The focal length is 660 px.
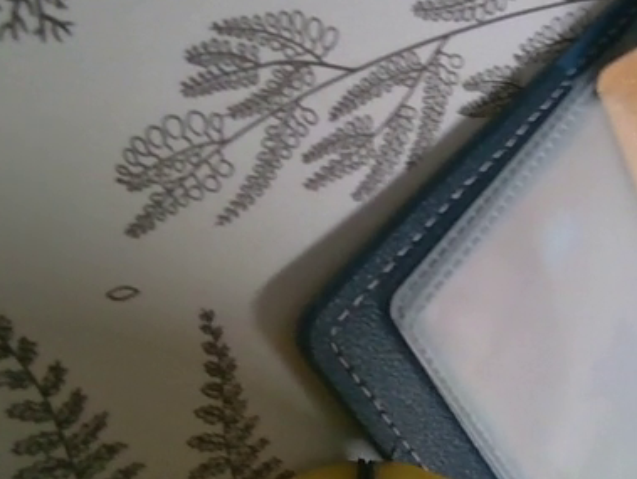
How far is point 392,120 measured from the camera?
0.087 m

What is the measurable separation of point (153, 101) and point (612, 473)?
0.102m

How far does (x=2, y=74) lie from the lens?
63 millimetres

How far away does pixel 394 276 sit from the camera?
0.282 feet

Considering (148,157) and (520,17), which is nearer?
(148,157)

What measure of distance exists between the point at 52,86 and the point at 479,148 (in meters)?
0.056

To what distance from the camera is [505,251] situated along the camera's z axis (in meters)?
0.094

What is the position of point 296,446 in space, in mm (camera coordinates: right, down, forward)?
(-3, 28, 89)

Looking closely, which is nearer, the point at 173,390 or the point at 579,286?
the point at 173,390

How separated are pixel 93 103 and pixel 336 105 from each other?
2.9 centimetres

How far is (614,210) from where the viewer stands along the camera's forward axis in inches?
4.15

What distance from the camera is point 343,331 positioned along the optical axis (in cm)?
8.5

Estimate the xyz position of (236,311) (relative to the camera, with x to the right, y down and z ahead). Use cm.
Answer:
(-1.0, 0.9, 8.0)

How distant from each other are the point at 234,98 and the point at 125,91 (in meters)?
0.012

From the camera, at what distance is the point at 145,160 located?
7.2 centimetres

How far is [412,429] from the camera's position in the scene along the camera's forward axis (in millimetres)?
90

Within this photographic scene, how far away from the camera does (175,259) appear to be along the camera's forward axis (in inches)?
2.97

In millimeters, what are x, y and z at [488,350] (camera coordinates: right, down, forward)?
(25, 16, 94)

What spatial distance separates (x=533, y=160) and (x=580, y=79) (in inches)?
0.67

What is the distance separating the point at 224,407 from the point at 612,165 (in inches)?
2.82
